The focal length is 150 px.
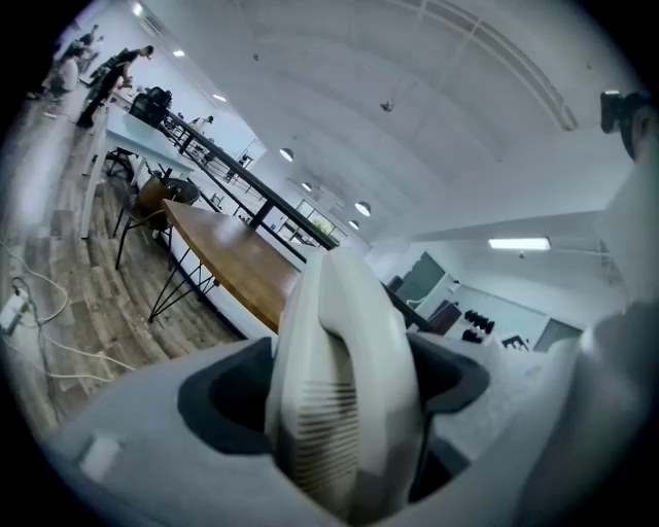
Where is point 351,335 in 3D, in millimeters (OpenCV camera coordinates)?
(8, 30, 62)

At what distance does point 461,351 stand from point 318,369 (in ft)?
0.197

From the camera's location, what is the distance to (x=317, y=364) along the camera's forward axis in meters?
0.061

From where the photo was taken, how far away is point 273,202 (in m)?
1.442

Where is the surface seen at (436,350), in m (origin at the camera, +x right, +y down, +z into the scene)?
(0.043, 0.037, 0.053)

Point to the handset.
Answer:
(340, 392)

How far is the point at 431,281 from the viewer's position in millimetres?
4824

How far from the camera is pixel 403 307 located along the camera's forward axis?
53.66 inches

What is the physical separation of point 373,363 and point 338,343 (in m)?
0.021

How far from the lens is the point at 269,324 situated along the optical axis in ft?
1.577

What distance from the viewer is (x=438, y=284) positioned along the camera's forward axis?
4.818 metres

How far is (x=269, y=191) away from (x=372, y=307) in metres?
1.694

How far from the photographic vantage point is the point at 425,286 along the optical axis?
4.846 metres

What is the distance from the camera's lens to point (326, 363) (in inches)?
2.45

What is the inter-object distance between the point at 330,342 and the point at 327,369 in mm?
12
